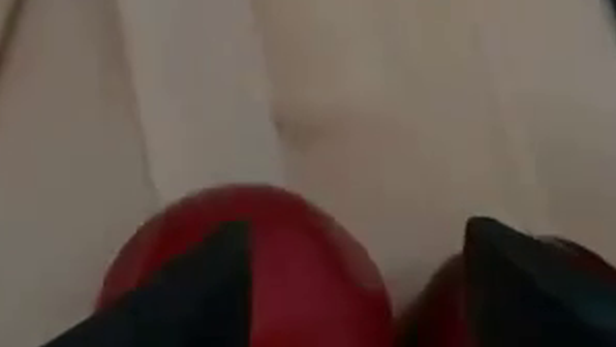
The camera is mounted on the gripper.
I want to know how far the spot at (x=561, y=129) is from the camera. The depth is 0.263 meters.
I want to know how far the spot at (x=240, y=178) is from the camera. The depth is 0.232 meters.
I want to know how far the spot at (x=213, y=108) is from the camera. The depth is 0.236 meters.
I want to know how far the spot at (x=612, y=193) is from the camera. The depth is 0.261 meters.
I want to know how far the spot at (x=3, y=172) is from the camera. The depth is 0.219 meters.
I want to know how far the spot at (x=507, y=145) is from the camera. The depth is 0.256 meters.
